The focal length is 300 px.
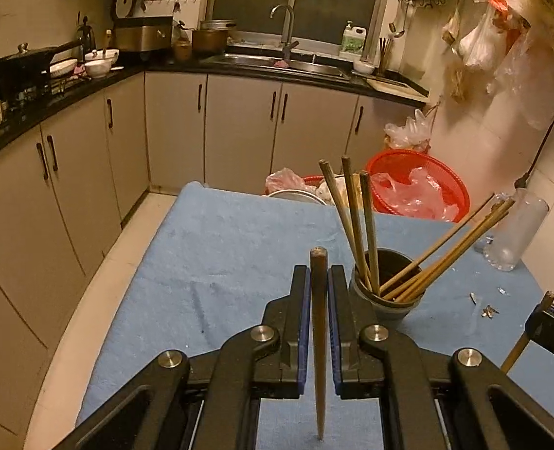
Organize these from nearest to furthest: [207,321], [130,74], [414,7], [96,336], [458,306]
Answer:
[207,321] → [458,306] → [96,336] → [130,74] → [414,7]

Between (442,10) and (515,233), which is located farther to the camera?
(442,10)

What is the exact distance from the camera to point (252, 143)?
4.918 ft

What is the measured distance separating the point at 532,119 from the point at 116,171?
5.291 ft

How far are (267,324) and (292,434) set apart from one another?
0.233 m

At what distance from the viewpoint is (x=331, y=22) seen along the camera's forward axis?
1.598 metres

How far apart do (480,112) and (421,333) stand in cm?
86.7

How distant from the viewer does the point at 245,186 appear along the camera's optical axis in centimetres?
166.9

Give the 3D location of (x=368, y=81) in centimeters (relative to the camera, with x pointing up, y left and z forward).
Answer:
(70.3, -44.0, 130.1)

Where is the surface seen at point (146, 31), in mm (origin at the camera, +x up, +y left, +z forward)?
(896, 672, 1121)

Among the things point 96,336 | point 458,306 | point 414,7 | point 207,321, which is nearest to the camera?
point 207,321

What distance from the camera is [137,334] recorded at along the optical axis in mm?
309

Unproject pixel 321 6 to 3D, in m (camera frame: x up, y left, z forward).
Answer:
(1.399, -0.243, 1.537)

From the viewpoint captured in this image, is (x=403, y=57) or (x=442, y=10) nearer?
(x=442, y=10)

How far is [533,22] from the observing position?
34.3 centimetres

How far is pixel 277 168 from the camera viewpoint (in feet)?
5.181

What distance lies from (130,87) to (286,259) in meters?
1.256

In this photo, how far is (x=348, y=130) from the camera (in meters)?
1.405

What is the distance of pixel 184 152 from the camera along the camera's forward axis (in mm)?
1568

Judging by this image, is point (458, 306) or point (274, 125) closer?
point (458, 306)

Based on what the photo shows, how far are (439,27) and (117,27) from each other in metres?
1.625

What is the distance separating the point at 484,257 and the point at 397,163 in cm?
50.0

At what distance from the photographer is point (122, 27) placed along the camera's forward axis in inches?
43.81
